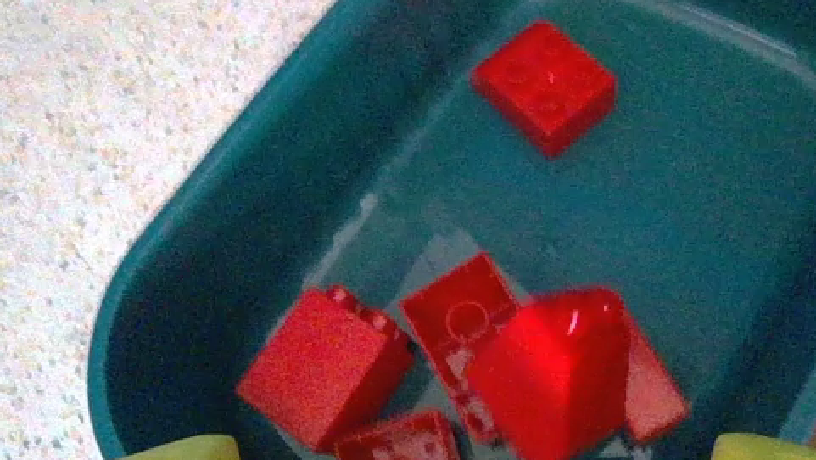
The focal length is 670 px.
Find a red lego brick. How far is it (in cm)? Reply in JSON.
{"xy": [550, 87], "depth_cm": 23.2}
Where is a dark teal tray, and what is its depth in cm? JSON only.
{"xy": [794, 28], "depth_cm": 22.6}
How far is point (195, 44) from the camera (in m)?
0.296
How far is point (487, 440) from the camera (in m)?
0.190
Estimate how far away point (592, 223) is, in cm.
22.8
